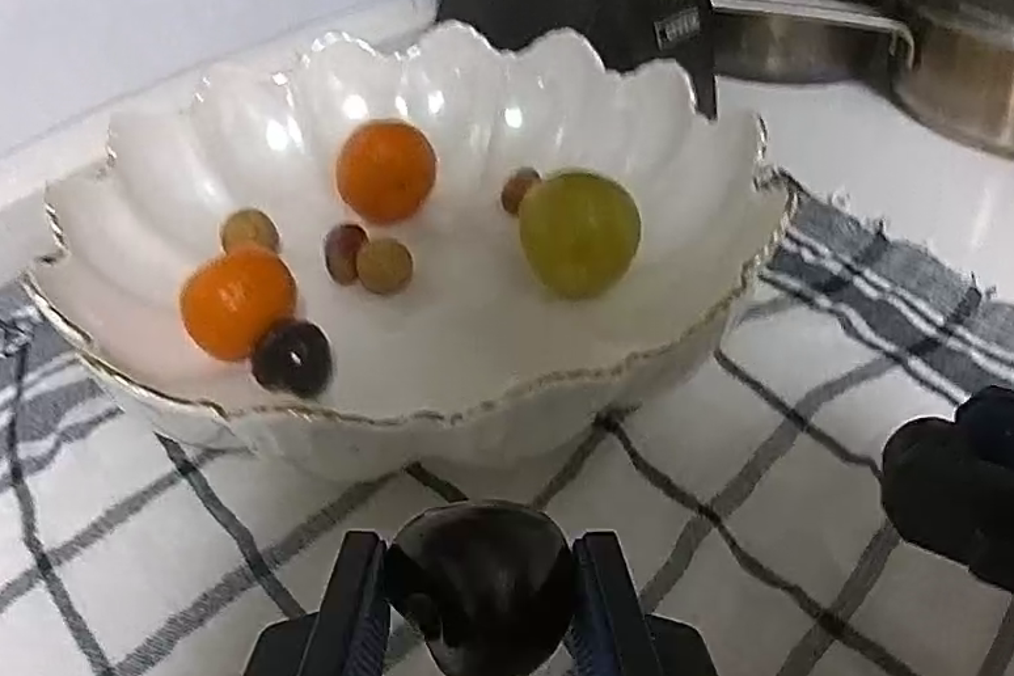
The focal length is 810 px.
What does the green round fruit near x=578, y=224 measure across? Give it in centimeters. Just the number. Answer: 4.6
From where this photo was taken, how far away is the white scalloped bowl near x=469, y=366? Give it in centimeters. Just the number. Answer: 29.8
